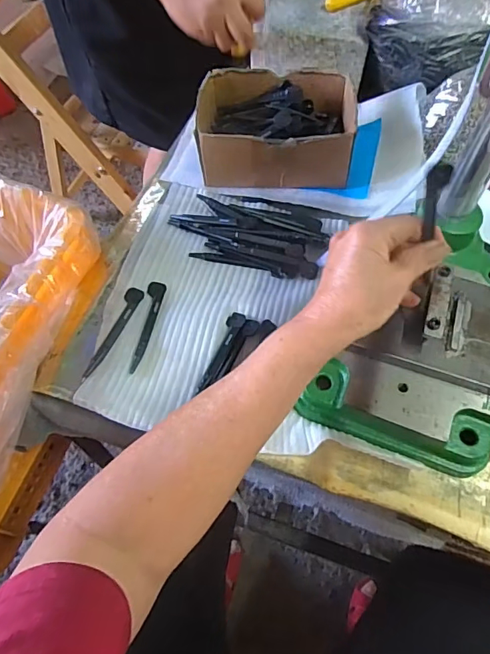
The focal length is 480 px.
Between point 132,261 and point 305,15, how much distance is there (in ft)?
1.208

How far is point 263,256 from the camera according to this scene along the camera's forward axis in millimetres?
468

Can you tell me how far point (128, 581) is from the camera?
0.277 meters

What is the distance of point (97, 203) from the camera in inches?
47.30

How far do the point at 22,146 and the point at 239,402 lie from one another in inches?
50.04

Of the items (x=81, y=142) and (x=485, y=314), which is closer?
(x=485, y=314)

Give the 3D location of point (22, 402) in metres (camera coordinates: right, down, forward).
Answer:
(-0.187, 0.064, 0.408)

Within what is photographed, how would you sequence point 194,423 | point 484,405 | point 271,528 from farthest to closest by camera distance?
1. point 271,528
2. point 484,405
3. point 194,423

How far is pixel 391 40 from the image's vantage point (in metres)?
0.527

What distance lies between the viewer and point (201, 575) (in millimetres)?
450

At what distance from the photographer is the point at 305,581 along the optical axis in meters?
0.804

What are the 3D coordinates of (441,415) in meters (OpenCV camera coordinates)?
(0.151, 0.068, 0.366)

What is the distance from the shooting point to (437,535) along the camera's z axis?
1.199 ft

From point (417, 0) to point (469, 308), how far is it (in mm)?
332

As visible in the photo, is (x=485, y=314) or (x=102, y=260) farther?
(x=102, y=260)

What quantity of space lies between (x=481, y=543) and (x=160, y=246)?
1.251 ft

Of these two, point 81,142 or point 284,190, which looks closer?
point 284,190

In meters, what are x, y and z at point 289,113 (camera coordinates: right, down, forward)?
(0.046, -0.222, 0.497)

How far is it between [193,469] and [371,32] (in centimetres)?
52.1

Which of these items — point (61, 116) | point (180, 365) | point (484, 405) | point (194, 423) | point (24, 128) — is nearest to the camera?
point (194, 423)

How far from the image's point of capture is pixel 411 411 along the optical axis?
1.207 ft

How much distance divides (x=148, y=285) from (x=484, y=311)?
0.305 metres

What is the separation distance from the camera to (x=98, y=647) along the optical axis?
0.224 metres
